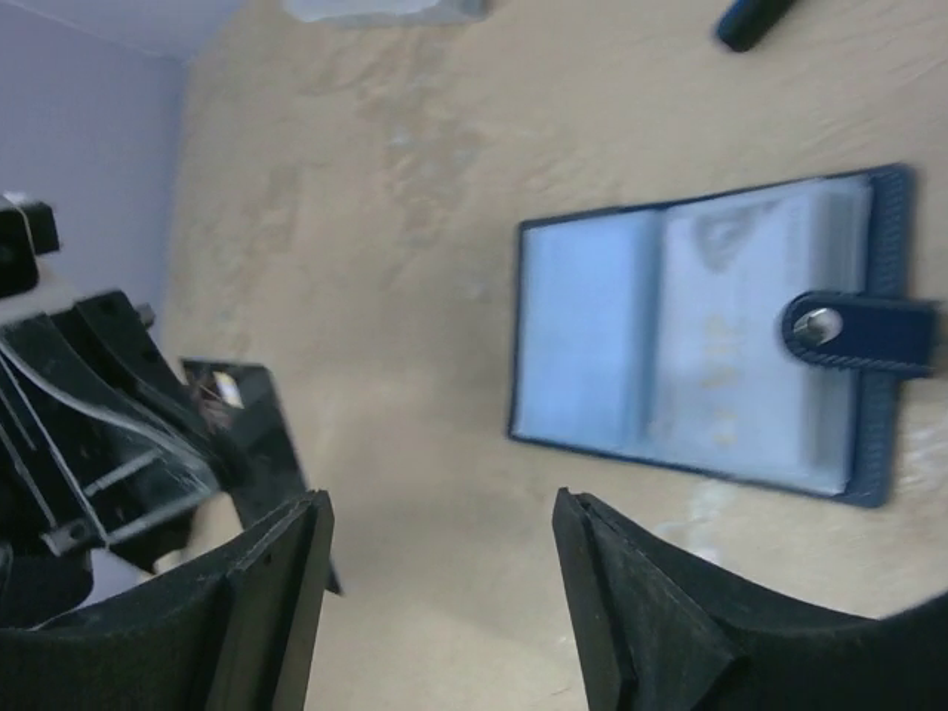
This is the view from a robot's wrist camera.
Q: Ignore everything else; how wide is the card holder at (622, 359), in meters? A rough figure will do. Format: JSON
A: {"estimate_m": 0.10}
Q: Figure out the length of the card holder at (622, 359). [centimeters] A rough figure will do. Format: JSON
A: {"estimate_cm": 16}
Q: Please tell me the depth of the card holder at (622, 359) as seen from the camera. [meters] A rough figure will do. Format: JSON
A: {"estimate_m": 0.25}
